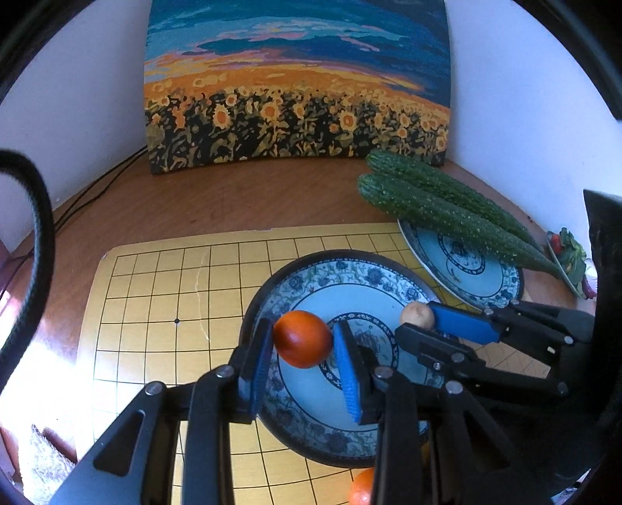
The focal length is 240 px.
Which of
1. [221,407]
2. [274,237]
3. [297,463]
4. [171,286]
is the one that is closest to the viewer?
[221,407]

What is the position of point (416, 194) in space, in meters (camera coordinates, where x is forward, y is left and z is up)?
(0.179, -0.099, 0.060)

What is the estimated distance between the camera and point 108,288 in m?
0.151

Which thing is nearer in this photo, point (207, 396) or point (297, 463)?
point (207, 396)

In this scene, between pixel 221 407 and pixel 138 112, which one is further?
pixel 138 112

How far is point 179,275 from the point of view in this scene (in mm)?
168

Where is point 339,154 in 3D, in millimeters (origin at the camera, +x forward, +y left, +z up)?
(314, -55, 160)

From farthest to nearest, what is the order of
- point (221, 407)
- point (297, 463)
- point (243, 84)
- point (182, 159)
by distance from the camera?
point (182, 159) > point (243, 84) > point (297, 463) > point (221, 407)

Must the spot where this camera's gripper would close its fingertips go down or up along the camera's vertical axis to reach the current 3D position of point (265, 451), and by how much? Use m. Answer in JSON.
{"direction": "down", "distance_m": 0.069}

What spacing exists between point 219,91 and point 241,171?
11.3 cm

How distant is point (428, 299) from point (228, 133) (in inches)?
11.30

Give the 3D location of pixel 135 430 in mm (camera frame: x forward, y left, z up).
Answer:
(46, 51, -51)

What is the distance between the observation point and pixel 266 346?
0.099 metres

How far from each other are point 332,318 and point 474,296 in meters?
0.140

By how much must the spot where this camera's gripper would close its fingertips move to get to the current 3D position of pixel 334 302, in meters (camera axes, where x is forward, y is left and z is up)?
(0.033, -0.024, 0.009)

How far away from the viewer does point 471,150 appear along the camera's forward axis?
0.367 metres

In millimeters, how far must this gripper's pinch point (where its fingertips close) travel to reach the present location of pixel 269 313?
26

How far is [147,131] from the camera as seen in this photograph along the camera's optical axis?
22.1 centimetres

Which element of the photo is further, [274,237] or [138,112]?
[138,112]

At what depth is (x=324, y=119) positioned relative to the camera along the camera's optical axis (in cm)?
28.0

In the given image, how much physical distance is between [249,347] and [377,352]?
8.9 cm

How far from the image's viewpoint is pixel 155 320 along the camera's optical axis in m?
0.143

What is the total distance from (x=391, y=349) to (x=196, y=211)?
21.3 cm

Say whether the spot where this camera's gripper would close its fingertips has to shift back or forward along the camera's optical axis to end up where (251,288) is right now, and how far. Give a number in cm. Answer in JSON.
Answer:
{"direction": "forward", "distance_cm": 3.8}

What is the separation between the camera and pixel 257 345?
95 mm

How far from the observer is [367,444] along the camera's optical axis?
0.102m

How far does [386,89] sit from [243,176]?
25.3cm
